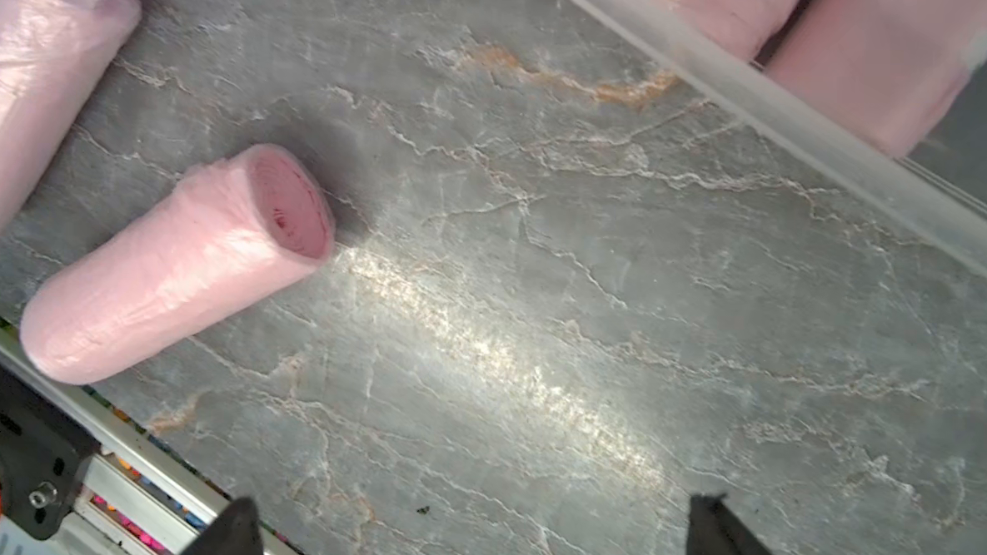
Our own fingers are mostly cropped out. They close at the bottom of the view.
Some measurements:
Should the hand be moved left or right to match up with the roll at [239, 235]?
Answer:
Left.
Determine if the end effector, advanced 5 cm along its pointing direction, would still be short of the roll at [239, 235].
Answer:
Yes.
